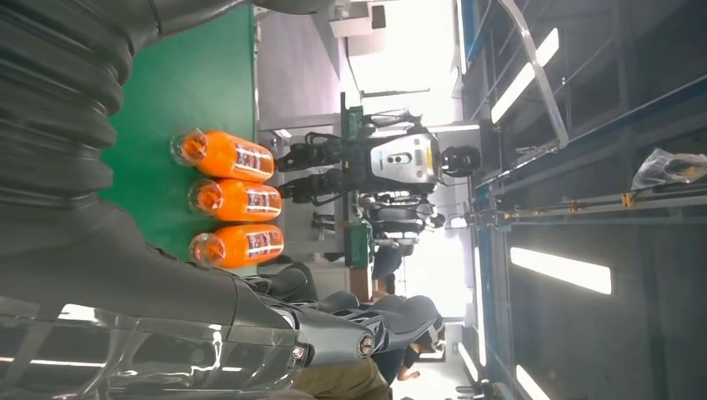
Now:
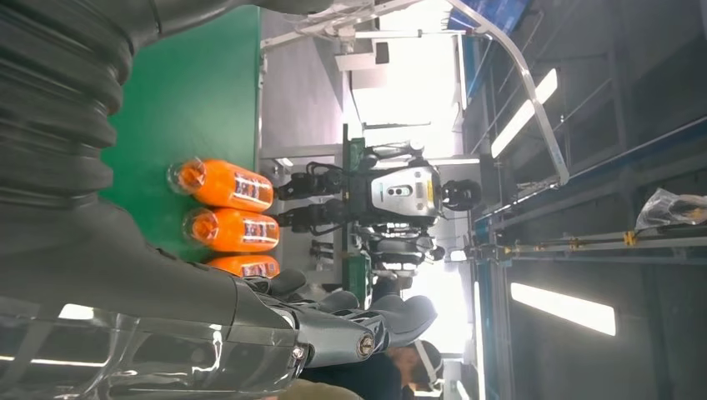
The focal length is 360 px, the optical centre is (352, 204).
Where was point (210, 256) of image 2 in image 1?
[216, 225]
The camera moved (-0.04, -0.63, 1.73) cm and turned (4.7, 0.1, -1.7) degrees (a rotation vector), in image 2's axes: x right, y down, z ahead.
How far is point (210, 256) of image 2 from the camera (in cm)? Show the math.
Match in image 1: (216, 225)
Lens distortion: small
Corrected for the turn = (216, 225) rotated by (-4.7, -0.1, 1.7) degrees = (213, 251)
Parallax in y = 251 - 256 = -5 px, too small to triangulate
Estimated depth ~ 61.8 cm
